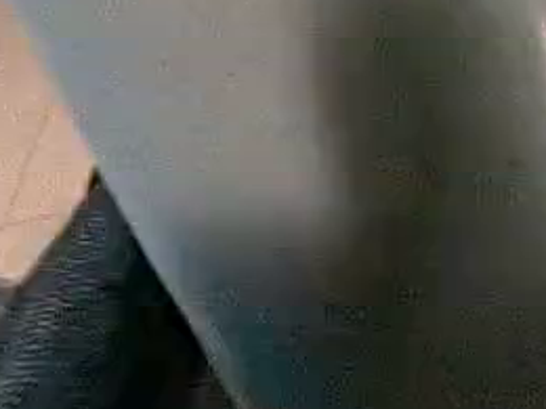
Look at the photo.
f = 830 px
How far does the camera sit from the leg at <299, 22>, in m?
Estimated at 0.062 metres.
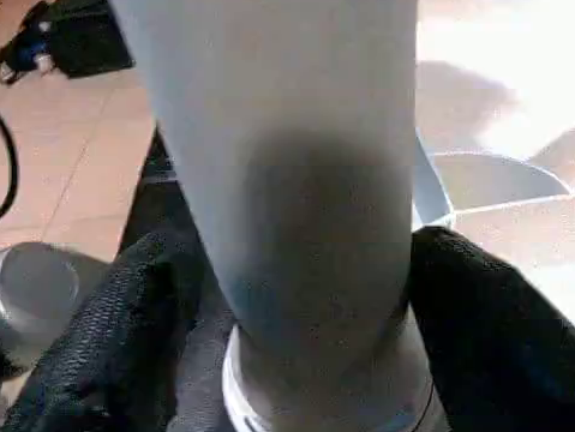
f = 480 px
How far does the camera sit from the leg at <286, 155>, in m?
Estimated at 0.066 metres.
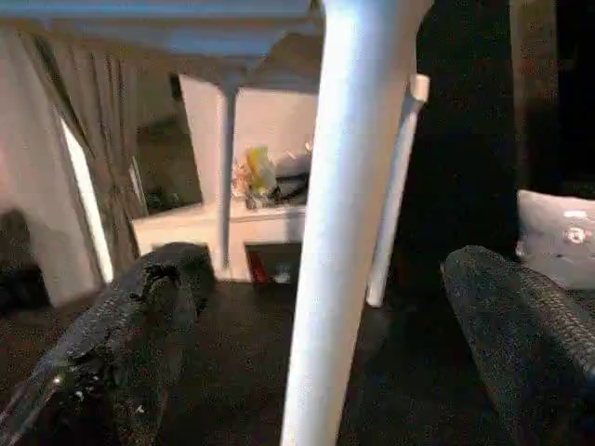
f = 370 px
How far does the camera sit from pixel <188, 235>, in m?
Estimated at 1.088 metres.
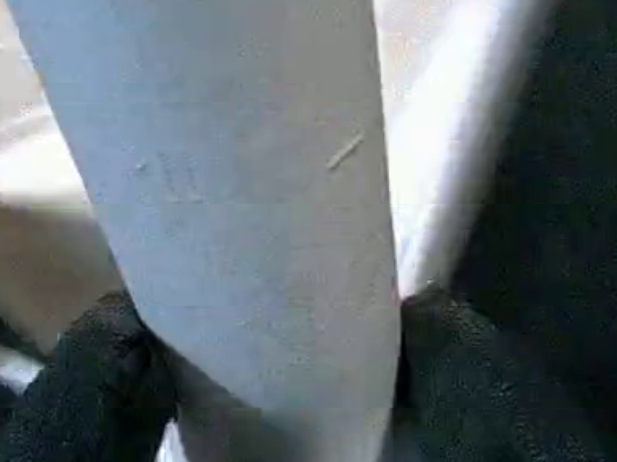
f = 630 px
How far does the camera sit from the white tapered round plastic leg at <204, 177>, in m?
Estimated at 0.066 metres.
